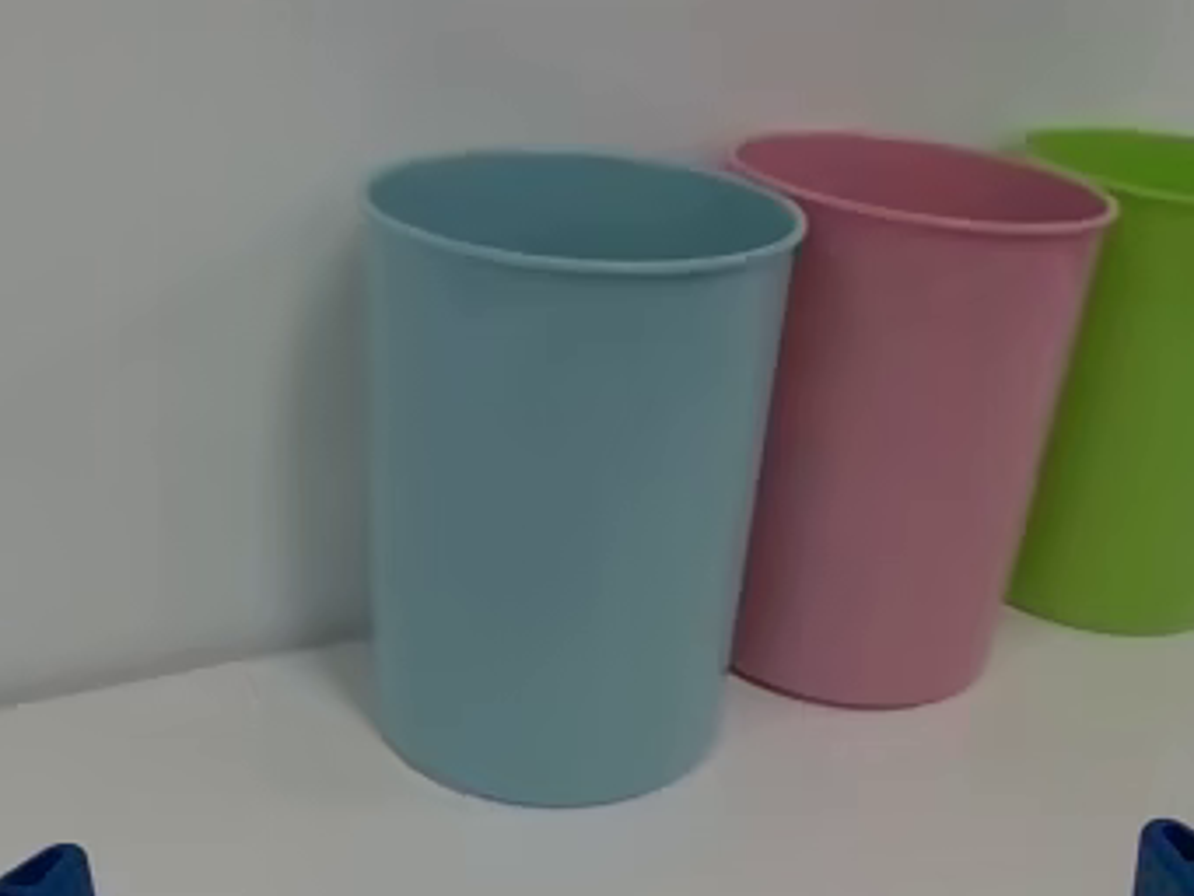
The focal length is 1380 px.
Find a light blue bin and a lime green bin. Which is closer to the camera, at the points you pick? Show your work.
Light blue bin: at (575, 470), depth ≈ 47.2 cm
Lime green bin: at (1185, 369), depth ≈ 62.9 cm
Depths: 47.2 < 62.9
Closer to the camera: light blue bin
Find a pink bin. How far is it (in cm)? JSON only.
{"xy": [898, 414], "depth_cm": 55.1}
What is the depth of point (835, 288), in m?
0.534
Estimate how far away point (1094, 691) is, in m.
0.644
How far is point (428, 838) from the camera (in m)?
0.519
